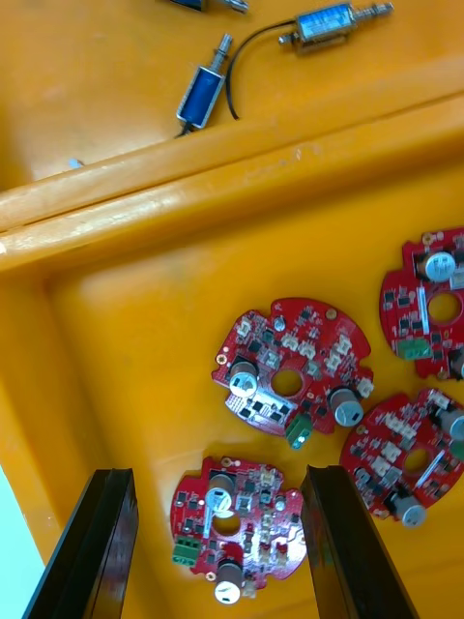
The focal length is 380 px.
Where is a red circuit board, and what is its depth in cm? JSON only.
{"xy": [405, 302], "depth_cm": 22.7}
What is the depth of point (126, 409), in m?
0.238
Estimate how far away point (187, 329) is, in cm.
23.1
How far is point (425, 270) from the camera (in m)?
0.208
